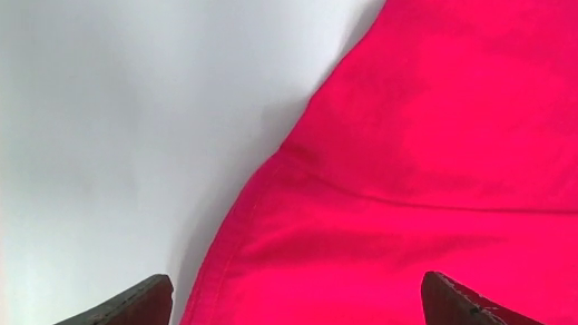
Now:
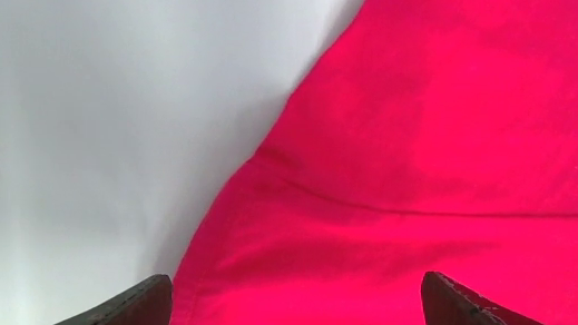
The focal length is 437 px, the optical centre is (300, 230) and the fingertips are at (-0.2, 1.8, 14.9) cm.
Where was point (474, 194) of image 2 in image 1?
[481, 190]
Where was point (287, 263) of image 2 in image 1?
[306, 250]
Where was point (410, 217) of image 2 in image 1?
[421, 210]
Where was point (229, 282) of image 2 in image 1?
[254, 266]
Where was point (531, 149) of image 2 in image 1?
[535, 149]
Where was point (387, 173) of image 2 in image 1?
[399, 168]
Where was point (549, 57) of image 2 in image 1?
[551, 64]
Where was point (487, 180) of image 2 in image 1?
[493, 178]
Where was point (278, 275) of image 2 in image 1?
[299, 262]
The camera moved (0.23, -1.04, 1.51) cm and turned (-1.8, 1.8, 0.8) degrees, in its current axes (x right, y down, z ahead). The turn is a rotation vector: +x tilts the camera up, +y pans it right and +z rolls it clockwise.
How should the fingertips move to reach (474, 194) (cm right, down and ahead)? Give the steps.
Same point in image 1: (481, 190)
Lens distortion: small
With the camera's turn undone = (481, 190) rotated by (1.8, -1.8, -0.8) degrees = (465, 174)
Shift in y = 174 - 194 = -20 px
Pixels from centre = 174 - 230 = -56 px
Depth = (focal length × move down - pixels from centre × move ahead) / shift = (437 × (-1.04) - (-56) × 1.51) / (-20) = (-454.48 - (-84.56)) / (-20) = -369.92 / (-20) = 18.5 cm
Right of the camera = (x - centre x) × depth / focal length = (474 - 300) × 18.5 / 437 = 7.4 cm
Down from the camera = (y - centre y) × depth / focal length = (194 - 230) × 18.5 / 437 = -1.5 cm
From the fingertips = (right, down, depth) - fingertips = (7.4, -1.5, 18.5) - (-0.2, 1.8, 14.9) = (7.6, -3.3, 3.6) cm
Is that point where the fingertips would close? no
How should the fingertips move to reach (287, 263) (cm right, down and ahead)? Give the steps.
Same point in image 1: (306, 250)
Lens distortion: small
With the camera's turn undone = (306, 250) rotated by (1.8, -1.8, -0.8) degrees = (292, 236)
Shift in y = 236 - 263 = -27 px
Pixels from centre = 236 - 230 = 6 px
Depth = (focal length × move down - pixels from centre × move ahead) / shift = (437 × (-1.04) - 6 × 1.51) / (-27) = (-454.48 - 9.06) / (-27) = -463.54 / (-27) = 17.2 cm
Right of the camera = (x - centre x) × depth / focal length = (287 - 300) × 17.2 / 437 = -0.5 cm
Down from the camera = (y - centre y) × depth / focal length = (263 - 230) × 17.2 / 437 = 1.3 cm
From the fingertips = (right, down, depth) - fingertips = (-0.5, 1.3, 17.2) - (-0.2, 1.8, 14.9) = (-0.3, -0.5, 2.3) cm
Is that point where the fingertips would close? no
